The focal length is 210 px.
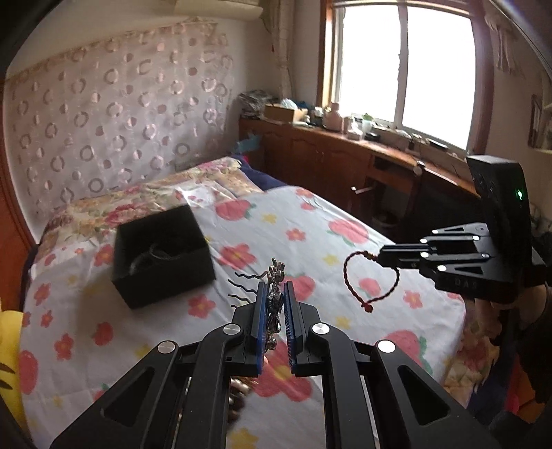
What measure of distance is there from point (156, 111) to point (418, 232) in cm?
210.6

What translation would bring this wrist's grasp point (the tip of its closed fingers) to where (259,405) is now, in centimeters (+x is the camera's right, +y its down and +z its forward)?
(-1.4, 12.0, 1.6)

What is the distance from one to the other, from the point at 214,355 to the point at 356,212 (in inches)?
43.99

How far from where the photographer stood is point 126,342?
17.6 centimetres

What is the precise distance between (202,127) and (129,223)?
6.301ft

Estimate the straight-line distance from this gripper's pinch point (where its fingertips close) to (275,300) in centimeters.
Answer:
1.8

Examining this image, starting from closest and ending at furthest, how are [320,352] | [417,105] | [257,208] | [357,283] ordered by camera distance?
[320,352]
[357,283]
[257,208]
[417,105]

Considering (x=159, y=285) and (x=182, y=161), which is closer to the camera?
(x=159, y=285)

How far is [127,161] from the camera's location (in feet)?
4.940

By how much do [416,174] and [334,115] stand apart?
1139mm

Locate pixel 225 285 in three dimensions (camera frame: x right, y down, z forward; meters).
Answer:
(-0.064, 0.065, 0.262)

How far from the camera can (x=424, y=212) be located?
2.107 ft

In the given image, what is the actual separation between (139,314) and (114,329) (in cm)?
4.3

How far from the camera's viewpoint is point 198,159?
1.960 meters

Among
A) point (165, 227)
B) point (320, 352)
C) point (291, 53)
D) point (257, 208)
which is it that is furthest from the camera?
point (291, 53)

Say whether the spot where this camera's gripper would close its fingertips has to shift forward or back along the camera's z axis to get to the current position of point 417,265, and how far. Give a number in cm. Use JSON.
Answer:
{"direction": "forward", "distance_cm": 2.7}

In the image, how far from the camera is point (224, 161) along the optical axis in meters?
1.361

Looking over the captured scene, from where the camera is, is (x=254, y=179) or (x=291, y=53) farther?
(x=291, y=53)

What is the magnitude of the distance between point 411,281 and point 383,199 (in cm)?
143.7

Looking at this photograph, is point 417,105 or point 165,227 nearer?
point 165,227

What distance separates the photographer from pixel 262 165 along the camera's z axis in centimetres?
192.7

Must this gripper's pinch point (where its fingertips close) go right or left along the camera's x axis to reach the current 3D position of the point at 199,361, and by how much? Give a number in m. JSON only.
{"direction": "left", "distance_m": 0.025}

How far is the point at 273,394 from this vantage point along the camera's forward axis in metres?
0.156

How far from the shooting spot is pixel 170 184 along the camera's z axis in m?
1.127

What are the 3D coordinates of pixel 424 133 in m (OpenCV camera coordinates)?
(1.127, -0.768, 1.173)

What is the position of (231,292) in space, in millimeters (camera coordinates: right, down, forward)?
(-55, 71, 255)

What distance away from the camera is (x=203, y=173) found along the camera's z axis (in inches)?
49.03
